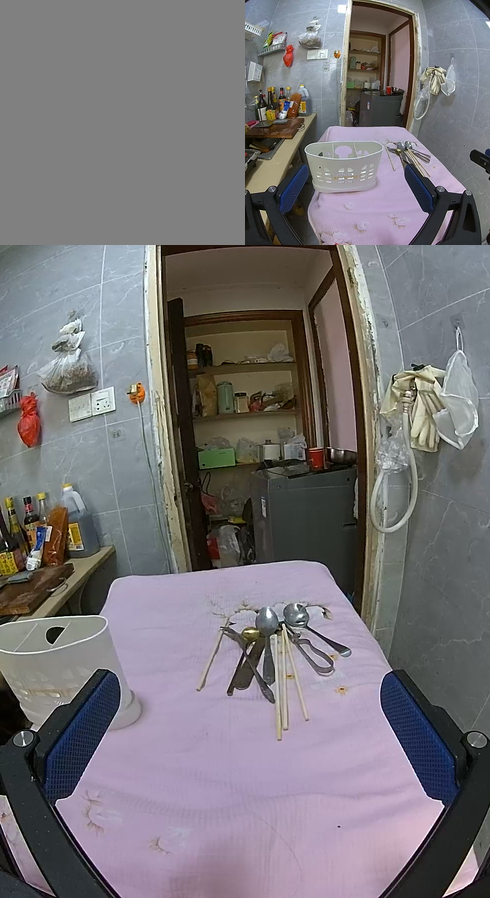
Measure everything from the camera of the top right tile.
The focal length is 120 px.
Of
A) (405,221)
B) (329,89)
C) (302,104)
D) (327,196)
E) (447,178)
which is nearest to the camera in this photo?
(405,221)

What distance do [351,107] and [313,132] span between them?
51.02 inches

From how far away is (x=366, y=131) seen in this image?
0.657 metres

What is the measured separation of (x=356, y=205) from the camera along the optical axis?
23.3 cm

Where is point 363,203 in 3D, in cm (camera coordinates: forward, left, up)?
(24.3, 0.7, -20.4)

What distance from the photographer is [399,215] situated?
208 mm

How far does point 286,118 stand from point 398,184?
2.849ft

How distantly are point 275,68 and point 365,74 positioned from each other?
1.781 meters

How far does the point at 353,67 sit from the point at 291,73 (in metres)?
1.488

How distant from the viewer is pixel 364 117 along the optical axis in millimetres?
1686

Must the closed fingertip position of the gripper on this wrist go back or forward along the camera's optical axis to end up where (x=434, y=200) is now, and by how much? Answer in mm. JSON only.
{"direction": "back", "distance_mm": 71}

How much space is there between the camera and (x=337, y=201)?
23.9cm

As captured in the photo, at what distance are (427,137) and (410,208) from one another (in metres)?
0.999

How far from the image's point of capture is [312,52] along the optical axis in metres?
0.740

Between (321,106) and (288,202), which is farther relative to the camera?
(321,106)

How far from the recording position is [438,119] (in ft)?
3.106

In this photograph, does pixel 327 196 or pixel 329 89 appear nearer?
pixel 327 196

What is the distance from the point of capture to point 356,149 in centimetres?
30.6

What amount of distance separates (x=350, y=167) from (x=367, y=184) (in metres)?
0.093

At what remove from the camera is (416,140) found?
0.621 meters

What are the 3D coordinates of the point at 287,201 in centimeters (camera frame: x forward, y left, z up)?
(5.4, 5.6, -5.6)

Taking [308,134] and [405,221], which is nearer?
[405,221]

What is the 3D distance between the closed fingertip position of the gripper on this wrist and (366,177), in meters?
0.173

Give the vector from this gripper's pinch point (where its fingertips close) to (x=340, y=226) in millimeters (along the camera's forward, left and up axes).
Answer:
(44, 40, -180)

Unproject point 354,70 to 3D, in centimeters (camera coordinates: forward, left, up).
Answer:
(214.9, 24.9, 103.0)

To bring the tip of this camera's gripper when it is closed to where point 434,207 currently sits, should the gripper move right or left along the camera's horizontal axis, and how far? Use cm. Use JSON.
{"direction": "right", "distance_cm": 5.7}

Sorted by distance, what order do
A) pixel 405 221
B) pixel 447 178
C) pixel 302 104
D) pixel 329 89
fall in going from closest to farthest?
pixel 405 221, pixel 447 178, pixel 302 104, pixel 329 89
